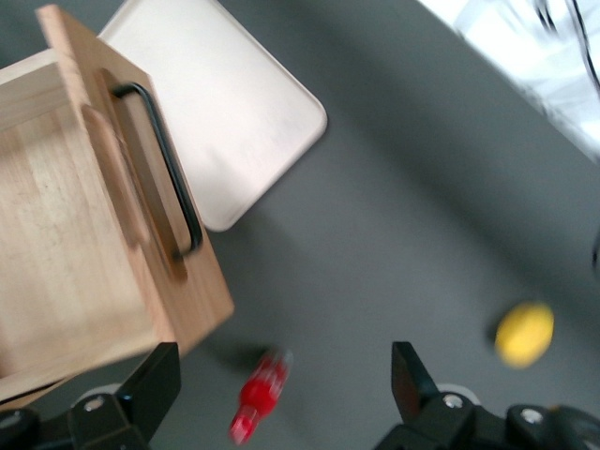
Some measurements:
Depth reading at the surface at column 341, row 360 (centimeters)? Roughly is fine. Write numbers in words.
fifty-eight centimetres
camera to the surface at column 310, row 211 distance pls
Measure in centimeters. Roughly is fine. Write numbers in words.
fifty-eight centimetres
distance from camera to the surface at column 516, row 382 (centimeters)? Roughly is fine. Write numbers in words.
fifty-four centimetres
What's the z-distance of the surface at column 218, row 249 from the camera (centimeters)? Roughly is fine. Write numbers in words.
sixty centimetres
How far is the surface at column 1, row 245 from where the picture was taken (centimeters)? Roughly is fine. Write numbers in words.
thirty-nine centimetres
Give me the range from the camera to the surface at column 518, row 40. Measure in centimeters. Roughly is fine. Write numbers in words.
fifty-three centimetres
